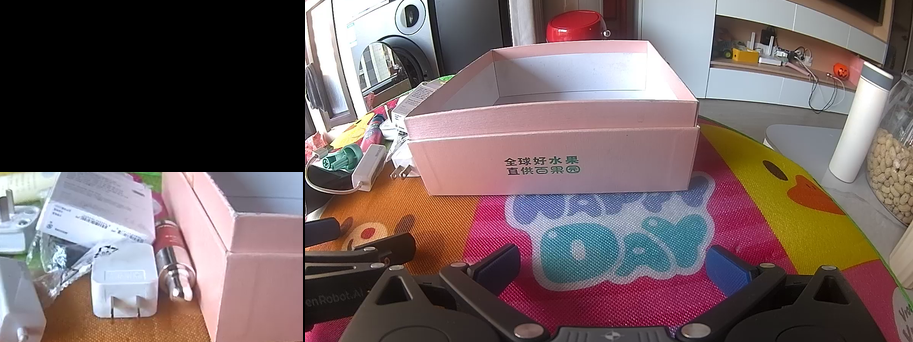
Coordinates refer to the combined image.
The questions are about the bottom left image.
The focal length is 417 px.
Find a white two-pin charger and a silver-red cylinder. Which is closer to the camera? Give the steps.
White two-pin charger: at (125, 283), depth ≈ 20.2 cm
Silver-red cylinder: at (173, 261), depth ≈ 22.5 cm
Compare the depths: 20.2 < 22.5
Closer: white two-pin charger
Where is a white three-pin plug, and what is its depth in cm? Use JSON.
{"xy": [2, 225], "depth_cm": 26.1}
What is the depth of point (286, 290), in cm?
18.0
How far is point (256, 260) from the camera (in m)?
0.171
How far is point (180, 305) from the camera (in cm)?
22.3
